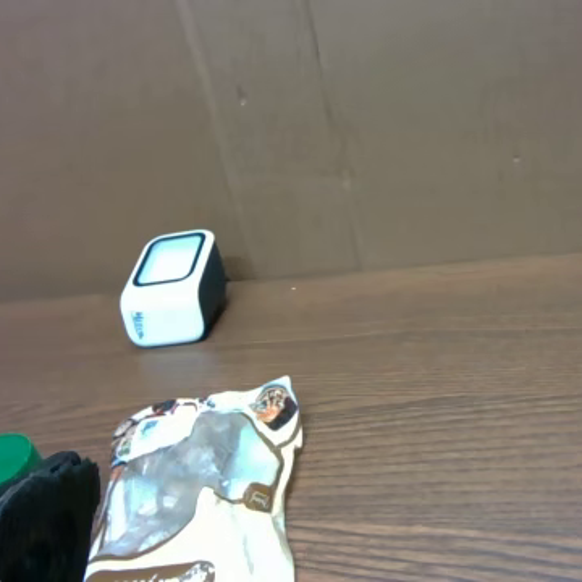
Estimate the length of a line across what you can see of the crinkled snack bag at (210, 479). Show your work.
Physical span ~ 12.6 cm
Opposite edges: (110, 479), (288, 479)
Span in pixels = 288 - 110 = 178 px
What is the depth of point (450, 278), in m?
0.593
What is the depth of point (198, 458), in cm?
34.9
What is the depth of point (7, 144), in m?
0.704
